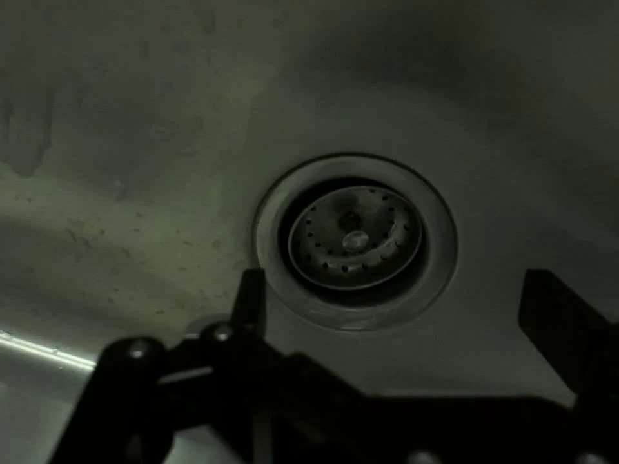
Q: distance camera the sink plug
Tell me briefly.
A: Maybe 0.28 m.
